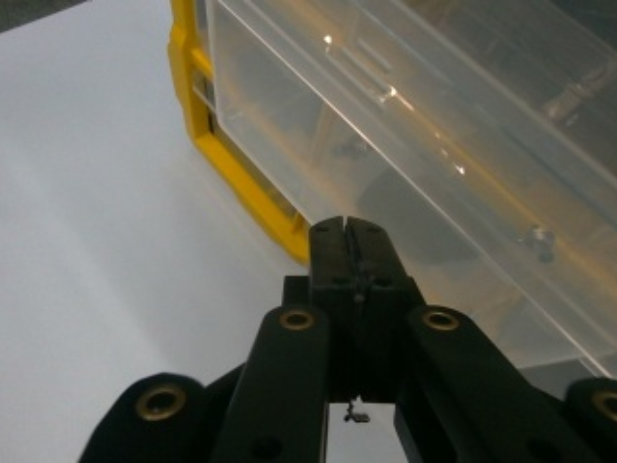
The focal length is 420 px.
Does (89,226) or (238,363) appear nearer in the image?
(238,363)

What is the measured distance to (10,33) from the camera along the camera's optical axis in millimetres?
412

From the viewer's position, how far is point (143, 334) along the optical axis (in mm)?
316

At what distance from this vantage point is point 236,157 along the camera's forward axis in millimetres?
353

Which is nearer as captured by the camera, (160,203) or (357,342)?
(357,342)

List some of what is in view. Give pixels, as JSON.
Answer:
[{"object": "clear plastic drawer", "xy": [473, 164]}]

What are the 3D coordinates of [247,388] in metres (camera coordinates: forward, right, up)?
(0.056, -0.008, -0.021)

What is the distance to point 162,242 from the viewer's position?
1.143 ft

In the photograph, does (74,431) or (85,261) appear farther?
(85,261)

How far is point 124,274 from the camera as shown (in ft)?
1.090

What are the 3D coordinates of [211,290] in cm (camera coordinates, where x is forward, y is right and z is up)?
(33.8, -7.9, -4.8)

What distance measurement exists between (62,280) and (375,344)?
318 mm

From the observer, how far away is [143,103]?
15.83 inches

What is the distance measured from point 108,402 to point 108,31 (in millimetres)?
364

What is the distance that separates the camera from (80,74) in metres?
0.405

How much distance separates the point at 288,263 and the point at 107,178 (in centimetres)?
17.6

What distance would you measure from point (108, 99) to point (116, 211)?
122 millimetres

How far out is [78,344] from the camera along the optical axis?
1.006ft
